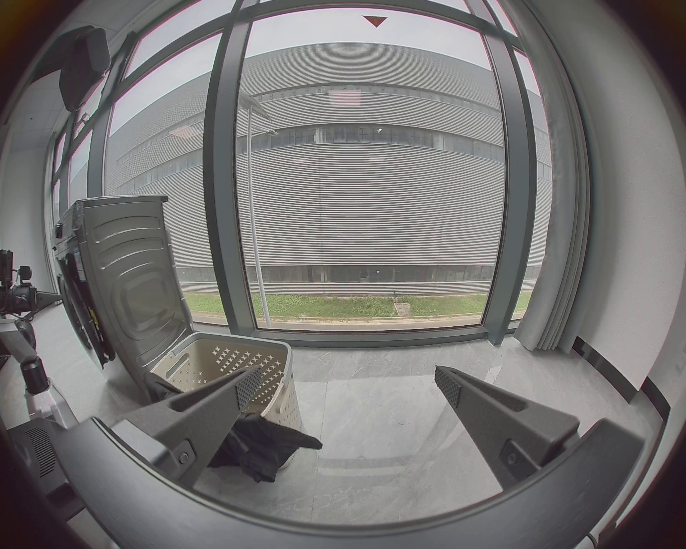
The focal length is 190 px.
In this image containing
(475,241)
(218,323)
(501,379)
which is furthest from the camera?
(218,323)

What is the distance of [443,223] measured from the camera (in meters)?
0.818

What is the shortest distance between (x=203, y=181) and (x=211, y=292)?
624 mm

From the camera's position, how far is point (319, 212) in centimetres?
80.9

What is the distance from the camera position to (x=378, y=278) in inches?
36.06

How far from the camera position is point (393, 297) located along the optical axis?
950mm

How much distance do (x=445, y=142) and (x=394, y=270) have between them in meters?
0.670

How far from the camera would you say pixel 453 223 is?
0.818 metres

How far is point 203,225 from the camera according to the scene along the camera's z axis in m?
0.820

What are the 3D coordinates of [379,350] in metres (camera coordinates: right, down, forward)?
(0.192, 0.399, 0.939)

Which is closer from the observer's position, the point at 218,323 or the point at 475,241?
the point at 475,241

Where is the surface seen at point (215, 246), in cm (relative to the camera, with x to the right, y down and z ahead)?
(-56.3, -12.5, 71.7)

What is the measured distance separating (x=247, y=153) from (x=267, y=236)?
0.412 metres

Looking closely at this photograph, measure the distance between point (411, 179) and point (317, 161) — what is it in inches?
16.73

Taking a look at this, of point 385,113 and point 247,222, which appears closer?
point 385,113

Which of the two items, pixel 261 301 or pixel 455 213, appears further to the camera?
pixel 261 301

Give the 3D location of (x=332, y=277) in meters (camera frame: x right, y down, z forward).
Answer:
(-0.057, 0.014, 0.917)

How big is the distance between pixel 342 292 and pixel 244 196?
0.675 m

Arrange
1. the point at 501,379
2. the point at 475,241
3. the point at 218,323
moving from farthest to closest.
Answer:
the point at 218,323 > the point at 475,241 > the point at 501,379

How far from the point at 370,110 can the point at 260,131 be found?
0.503 metres

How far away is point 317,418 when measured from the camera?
1.882ft

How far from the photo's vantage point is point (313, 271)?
2.975 ft

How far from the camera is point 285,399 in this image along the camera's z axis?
1.203 feet
